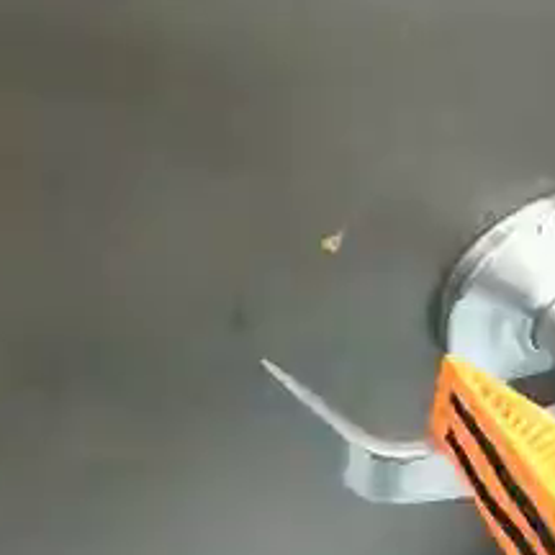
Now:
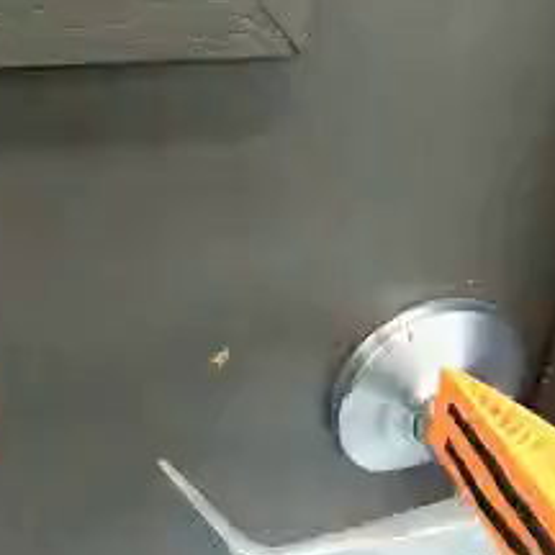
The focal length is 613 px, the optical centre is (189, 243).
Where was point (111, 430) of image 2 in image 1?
[209, 318]
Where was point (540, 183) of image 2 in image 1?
out of view
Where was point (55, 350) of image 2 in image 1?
[159, 223]
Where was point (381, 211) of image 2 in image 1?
[524, 82]
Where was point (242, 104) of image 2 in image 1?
out of view
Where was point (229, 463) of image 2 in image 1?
[326, 365]
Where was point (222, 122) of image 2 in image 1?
out of view
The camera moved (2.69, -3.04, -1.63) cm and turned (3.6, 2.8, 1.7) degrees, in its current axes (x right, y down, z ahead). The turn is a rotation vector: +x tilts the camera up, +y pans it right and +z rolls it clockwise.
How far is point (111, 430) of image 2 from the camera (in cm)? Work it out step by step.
Match in image 1: (209, 318)
Lens distortion: small
With the camera's turn undone = (209, 318) rotated by (-3.6, -2.8, -1.7) degrees = (182, 357)
Parallax in y = 357 - 430 = -73 px
Pixels from centre = 357 - 243 = 114 px
Depth = (focal length * move down - pixels from centre * move ahead) / parallax = (613 * (-3.04) - 114 * (-1.63)) / (-73) = (-1863.52 - (-185.82)) / (-73) = -1677.7 / (-73) = 23.0 cm
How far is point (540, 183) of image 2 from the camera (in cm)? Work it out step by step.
Match in image 1: out of view, so can't triangulate
Depth by eye ~ 22.9 cm
